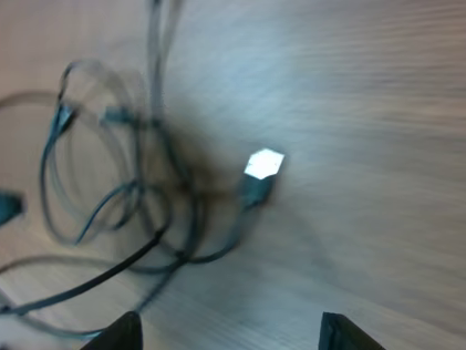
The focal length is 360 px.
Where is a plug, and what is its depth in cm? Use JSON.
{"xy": [263, 165], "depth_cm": 20.5}
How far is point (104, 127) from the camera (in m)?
0.31
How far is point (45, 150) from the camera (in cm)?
38.2
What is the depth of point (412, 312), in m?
0.16
